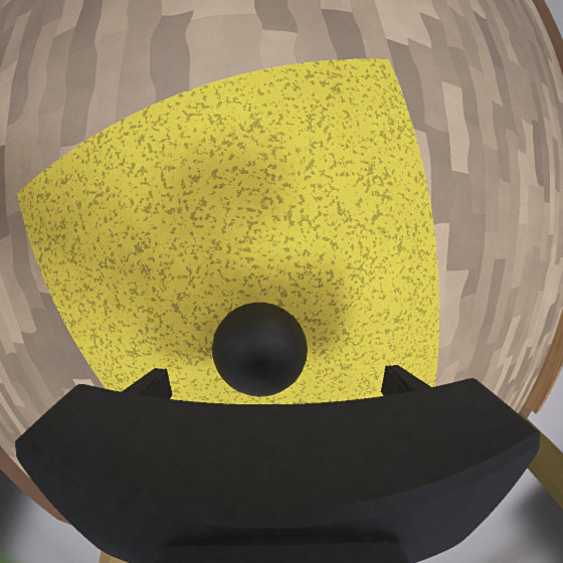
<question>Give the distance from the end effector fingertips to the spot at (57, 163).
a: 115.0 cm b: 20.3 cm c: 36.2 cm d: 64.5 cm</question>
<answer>b</answer>
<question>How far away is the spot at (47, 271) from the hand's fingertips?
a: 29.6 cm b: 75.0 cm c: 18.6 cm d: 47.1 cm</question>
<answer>c</answer>
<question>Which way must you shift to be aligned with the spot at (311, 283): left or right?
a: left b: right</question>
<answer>b</answer>
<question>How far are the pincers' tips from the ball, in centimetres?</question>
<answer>2.0 cm</answer>
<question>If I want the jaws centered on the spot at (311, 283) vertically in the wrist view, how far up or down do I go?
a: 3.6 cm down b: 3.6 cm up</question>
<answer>b</answer>
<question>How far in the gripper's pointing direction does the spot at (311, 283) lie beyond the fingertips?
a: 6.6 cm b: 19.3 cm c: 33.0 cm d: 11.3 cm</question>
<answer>a</answer>
